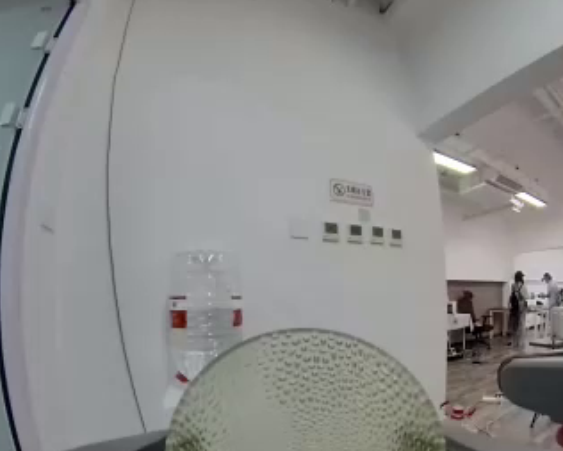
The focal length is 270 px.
Q: The spot at pixel (x=282, y=104) or the spot at pixel (x=551, y=327): which one is farther away from the camera?
A: The spot at pixel (x=551, y=327).
Q: In this image, is the spot at pixel (x=175, y=127) over 3m away from the camera?
A: Nope.
Q: Depth to the spot at pixel (x=196, y=389), please.
A: 0.08m.
Q: Please compute the straight-line distance between the spot at pixel (x=282, y=104) and the spot at pixel (x=277, y=157).
A: 0.33m.
Q: Judge whether the spot at pixel (x=259, y=303) lies more than 1.5m away from the camera.
A: Nope.
Q: Can you see whether the spot at pixel (x=277, y=157) or the spot at pixel (x=291, y=377) is farther from the camera?
A: The spot at pixel (x=277, y=157).
Q: Distance between the spot at pixel (x=551, y=327) and the spot at pixel (x=175, y=127) please
A: 6.58m.
